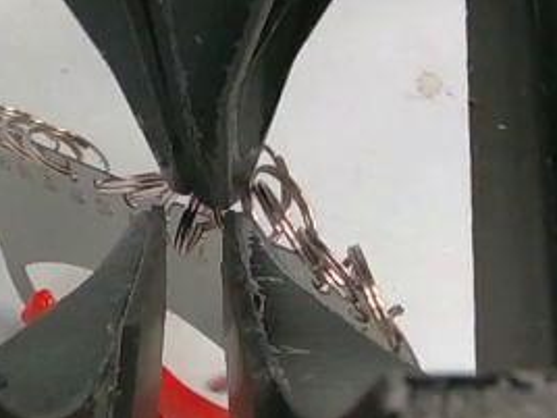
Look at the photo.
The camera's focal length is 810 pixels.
(1) Depth to point (219, 383), please. Tell me briefly.
Solution: Roughly 25.6 cm.
(2) What's the z-distance of point (161, 250) from the camera? Tell me briefly.
Solution: Approximately 12.8 cm.
(3) Does point (524, 244) lie beyond 14 cm of the camera? Answer yes or no.
Solution: Yes
(4) Calculate the distance from point (514, 192) to point (549, 329). Tell me briefly.
Solution: 5.3 cm
(5) Find which of point (148, 352) and point (549, 329) lies farther from the camera. Tell me briefly.
Solution: Point (549, 329) is the more distant one.
(6) Who is nearer to the camera, point (514, 192) or point (227, 86)? Tell me briefly.
Solution: Closer: point (227, 86)
